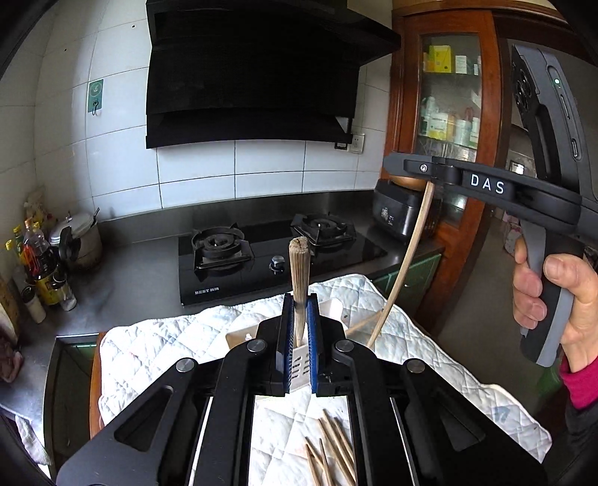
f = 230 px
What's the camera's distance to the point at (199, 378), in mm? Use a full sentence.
The point at (199, 378) has a depth from the camera of 62 millimeters.

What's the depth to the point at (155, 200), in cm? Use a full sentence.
In this image, the depth of the point at (155, 200) is roughly 80.9 centimeters.

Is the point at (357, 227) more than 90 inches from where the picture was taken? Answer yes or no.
No.

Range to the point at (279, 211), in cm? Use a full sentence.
The camera is separated from the point at (279, 211) by 107.7 centimeters.

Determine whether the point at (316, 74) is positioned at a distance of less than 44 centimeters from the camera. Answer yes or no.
No.

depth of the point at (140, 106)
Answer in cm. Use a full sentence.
Looking through the camera, the point at (140, 106) is about 60.5 centimeters away.

